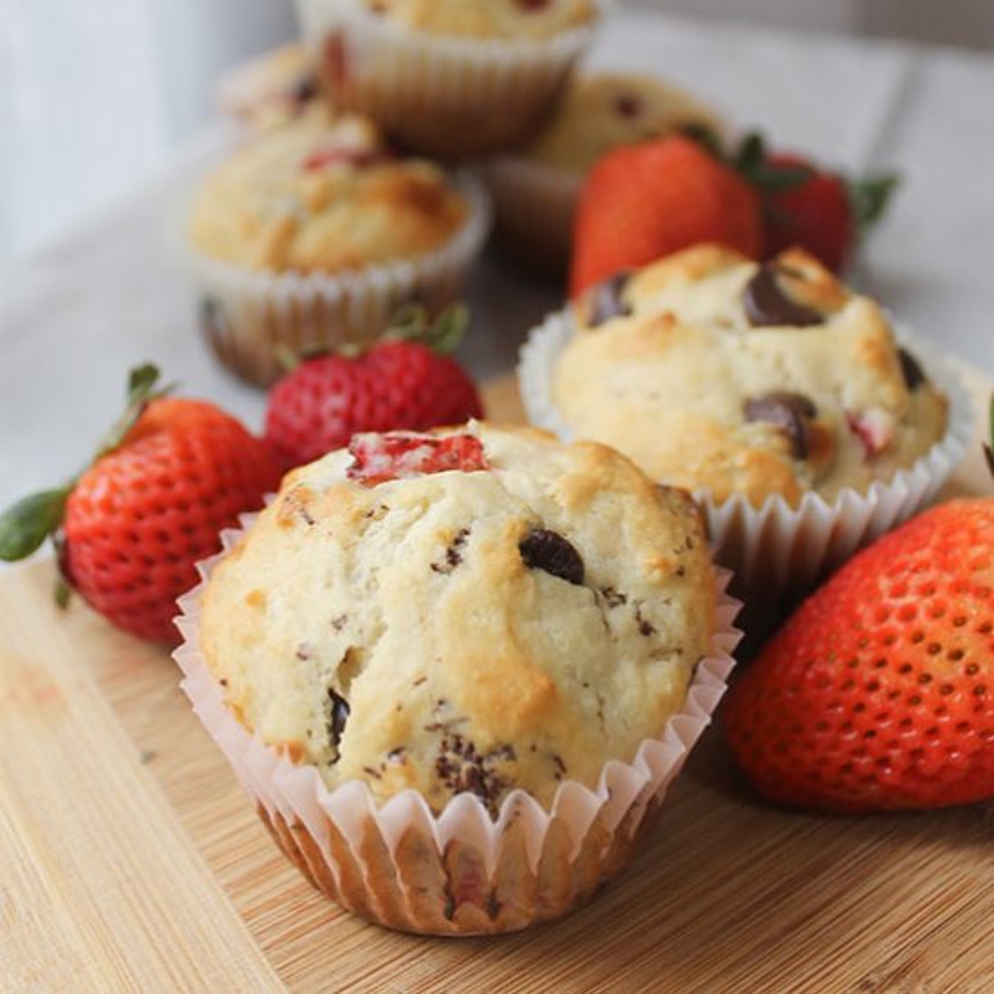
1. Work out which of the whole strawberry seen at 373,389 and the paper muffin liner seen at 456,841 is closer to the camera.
paper muffin liner
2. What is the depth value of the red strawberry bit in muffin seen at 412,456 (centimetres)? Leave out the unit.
29.2
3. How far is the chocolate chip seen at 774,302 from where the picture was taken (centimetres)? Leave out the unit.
34.1
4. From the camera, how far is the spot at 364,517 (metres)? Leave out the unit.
0.280
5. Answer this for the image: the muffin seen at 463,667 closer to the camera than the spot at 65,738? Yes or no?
yes
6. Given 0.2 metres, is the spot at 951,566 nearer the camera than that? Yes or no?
no
